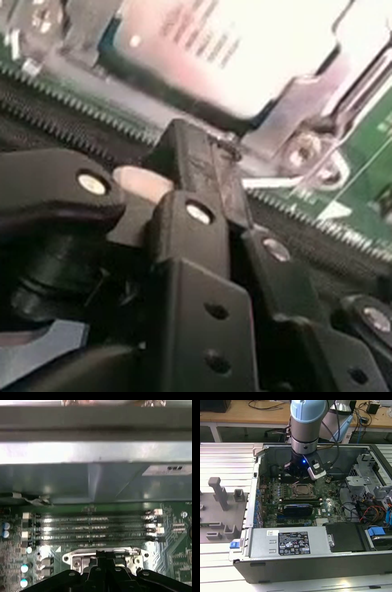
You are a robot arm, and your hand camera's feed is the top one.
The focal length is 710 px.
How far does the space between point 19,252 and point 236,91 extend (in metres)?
0.082

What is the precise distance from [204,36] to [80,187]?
2.53 inches

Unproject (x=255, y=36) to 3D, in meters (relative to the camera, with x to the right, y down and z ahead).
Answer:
(0.013, -0.035, 0.160)

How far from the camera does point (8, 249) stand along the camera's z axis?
0.100m

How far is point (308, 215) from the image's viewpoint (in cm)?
20.0

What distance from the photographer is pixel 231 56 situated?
163 mm

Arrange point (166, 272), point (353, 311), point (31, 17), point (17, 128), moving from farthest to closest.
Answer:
1. point (17, 128)
2. point (31, 17)
3. point (353, 311)
4. point (166, 272)

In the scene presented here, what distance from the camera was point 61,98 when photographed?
0.595 feet

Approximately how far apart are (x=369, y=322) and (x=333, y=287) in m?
0.093

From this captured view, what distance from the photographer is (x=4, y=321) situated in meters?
0.105

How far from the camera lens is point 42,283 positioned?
10.6 centimetres

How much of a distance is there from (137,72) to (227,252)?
6.8cm

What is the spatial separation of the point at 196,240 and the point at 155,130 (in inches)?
3.03

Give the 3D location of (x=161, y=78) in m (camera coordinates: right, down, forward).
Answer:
(-0.008, -0.028, 0.168)

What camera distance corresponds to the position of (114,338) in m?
0.101

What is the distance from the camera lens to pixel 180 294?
91 millimetres

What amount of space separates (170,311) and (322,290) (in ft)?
0.427

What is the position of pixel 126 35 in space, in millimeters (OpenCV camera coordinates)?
(-16, -36, 161)

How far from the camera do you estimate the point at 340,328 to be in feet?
0.384

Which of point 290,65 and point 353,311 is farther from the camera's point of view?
point 290,65

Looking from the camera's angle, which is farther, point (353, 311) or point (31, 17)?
point (31, 17)

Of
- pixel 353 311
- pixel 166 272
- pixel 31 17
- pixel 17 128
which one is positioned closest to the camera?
pixel 166 272
